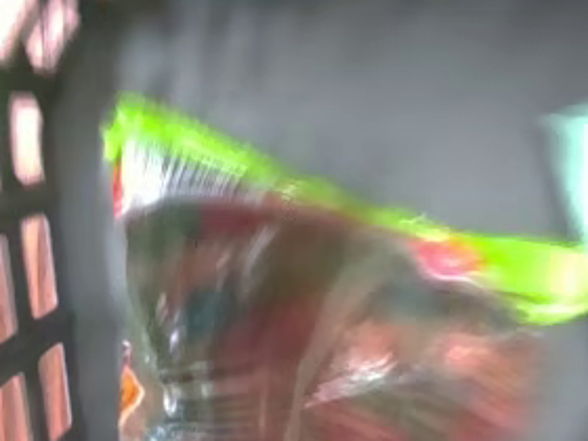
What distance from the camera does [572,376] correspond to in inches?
8.00

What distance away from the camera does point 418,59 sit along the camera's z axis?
7.48 inches

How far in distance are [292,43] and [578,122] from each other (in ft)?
0.265

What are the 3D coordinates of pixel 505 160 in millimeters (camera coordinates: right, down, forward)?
(60, -17, 194)

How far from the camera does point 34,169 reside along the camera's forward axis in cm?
17.2

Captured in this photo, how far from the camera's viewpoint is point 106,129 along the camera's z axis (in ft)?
0.620

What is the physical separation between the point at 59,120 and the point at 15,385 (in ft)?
0.223

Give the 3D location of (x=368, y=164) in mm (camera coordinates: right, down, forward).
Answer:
(21, -16, 195)

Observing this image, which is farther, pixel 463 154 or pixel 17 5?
pixel 463 154

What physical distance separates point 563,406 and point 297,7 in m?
0.143

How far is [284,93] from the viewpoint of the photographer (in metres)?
0.192

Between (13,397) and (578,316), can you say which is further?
(578,316)

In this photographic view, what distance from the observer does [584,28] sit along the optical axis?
0.187m

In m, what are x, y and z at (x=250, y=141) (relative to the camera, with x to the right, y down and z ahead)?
(-0.012, -0.022, 0.194)

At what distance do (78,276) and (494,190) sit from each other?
4.72 inches

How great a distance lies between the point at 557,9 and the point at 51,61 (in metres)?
0.133

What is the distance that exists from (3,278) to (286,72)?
0.090 metres

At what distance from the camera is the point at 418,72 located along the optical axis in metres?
0.191

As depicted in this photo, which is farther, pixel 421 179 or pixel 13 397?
pixel 421 179

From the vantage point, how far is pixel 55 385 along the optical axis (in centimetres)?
18.1

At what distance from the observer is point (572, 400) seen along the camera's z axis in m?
0.205
